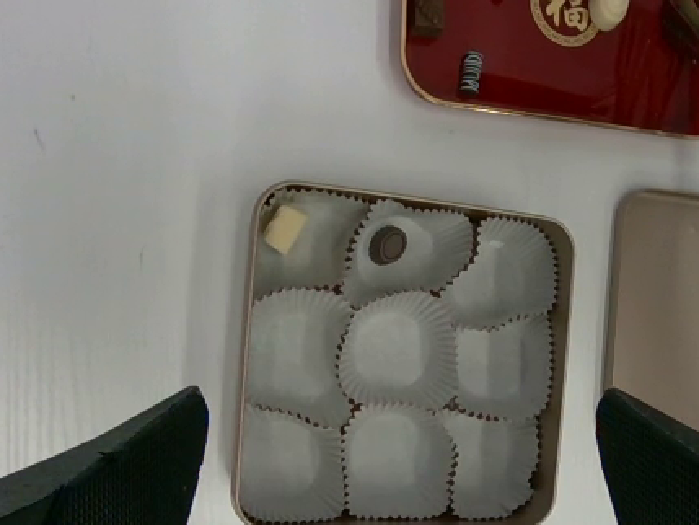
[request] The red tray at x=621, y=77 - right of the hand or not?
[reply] yes
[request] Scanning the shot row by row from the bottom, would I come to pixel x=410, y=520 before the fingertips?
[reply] Yes.
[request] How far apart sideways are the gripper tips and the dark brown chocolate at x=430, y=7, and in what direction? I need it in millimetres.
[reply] Roughly 16 millimetres to the right for the dark brown chocolate at x=430, y=7.
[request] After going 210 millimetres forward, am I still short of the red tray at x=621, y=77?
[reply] yes
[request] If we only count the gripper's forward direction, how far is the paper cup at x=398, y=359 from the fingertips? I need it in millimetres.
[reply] Estimated 151 millimetres.
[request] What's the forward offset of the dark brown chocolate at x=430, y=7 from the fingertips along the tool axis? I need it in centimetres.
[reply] Roughly 32.0 centimetres.
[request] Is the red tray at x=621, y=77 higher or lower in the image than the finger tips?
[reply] The red tray at x=621, y=77 is higher in the image.
